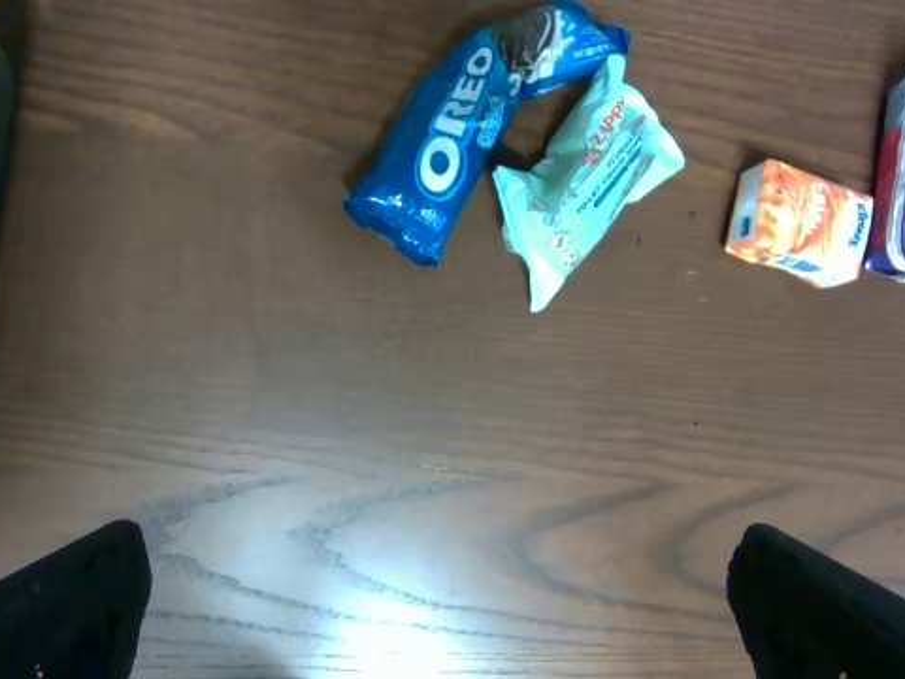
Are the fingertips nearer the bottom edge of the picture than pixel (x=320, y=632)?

nope

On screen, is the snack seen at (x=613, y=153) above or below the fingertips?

above

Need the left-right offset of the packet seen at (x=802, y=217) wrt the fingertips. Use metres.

right: 0.207 m

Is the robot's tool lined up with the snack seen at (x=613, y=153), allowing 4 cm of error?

nope

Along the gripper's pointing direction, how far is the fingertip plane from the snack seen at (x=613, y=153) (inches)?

about 10.0 in

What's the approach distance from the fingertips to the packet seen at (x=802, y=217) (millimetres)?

about 269 mm

